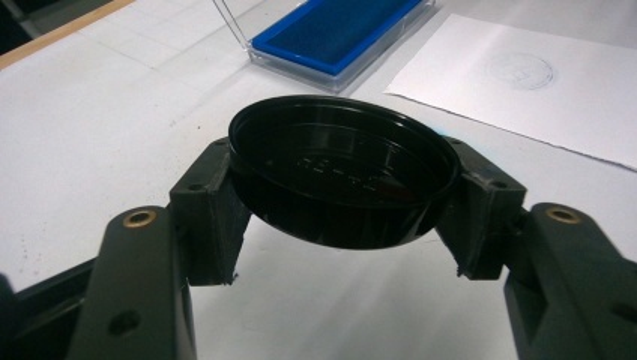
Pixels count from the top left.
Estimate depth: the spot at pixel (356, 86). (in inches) Close to 8.7 inches.
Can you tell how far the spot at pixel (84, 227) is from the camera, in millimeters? Looks like 178 millimeters.
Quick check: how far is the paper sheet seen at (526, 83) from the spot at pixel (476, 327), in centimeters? Looks like 15.5 centimeters.
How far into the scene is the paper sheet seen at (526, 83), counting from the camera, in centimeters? The depth is 20.0 centimeters.
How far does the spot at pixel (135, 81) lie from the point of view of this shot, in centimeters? The camera is 26.7 centimeters from the spot at pixel (135, 81).
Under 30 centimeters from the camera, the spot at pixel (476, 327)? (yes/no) yes
